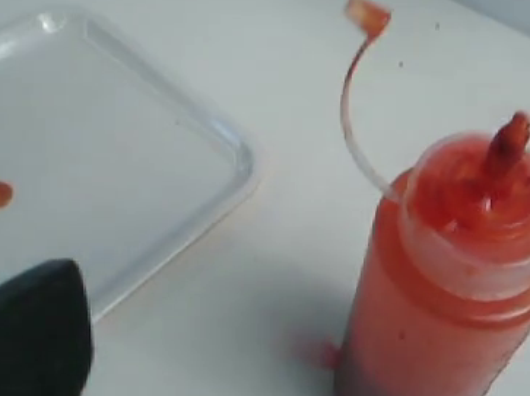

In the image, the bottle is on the right.
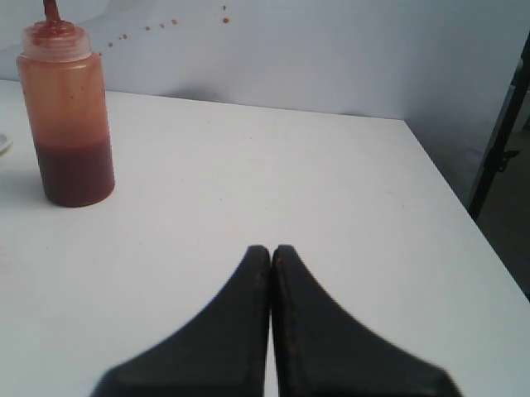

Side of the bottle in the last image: left.
